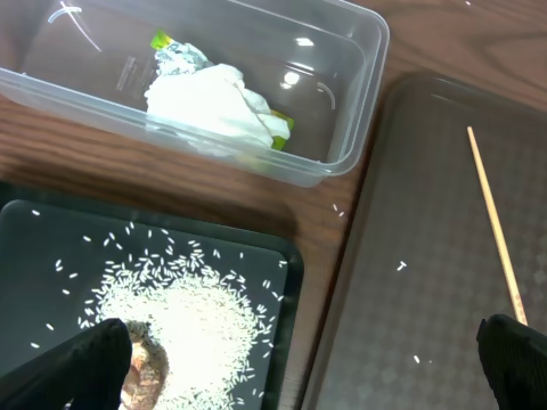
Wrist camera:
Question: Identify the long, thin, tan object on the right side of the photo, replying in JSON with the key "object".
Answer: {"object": "wooden stick"}

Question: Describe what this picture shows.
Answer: A wooden surface holds a dark tray with a pile of small white grains and a brownish lump, a clear plastic container with a crumpled white and green item inside, and another dark tray with a thin wooden stick on it, with black gripper fingers at the lower edges.

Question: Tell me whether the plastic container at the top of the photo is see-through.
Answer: Yes, the plastic container is see-through.

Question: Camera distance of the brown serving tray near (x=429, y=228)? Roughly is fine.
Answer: 343mm

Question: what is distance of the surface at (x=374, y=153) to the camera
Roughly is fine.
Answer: 354mm

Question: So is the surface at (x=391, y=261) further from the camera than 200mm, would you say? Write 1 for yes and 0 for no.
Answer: 1

